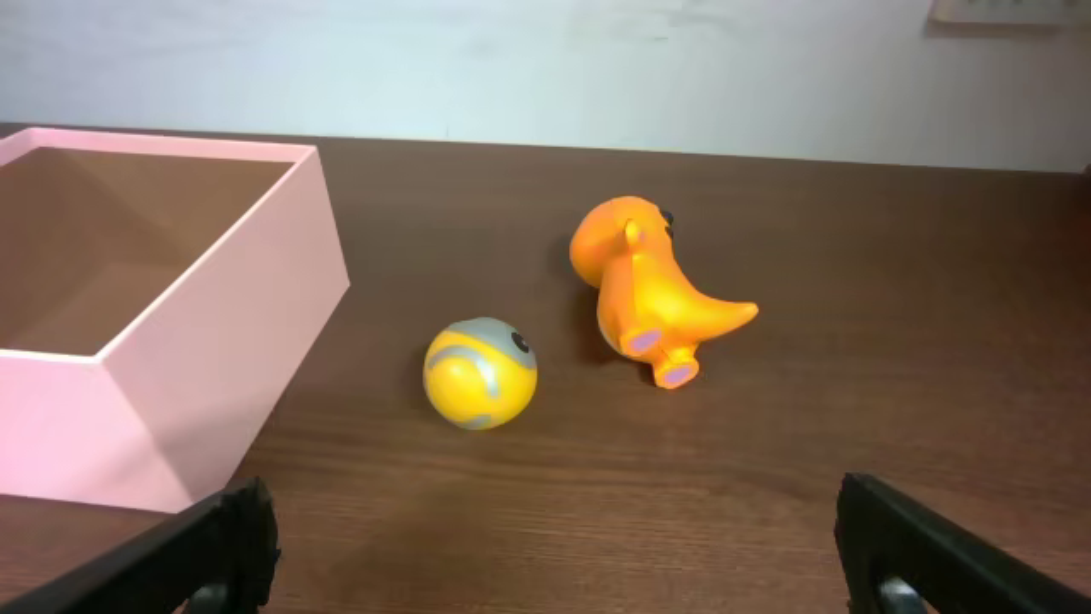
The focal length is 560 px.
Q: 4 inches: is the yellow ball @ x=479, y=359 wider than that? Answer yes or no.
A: no
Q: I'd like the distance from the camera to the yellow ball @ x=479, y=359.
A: 11.0 inches
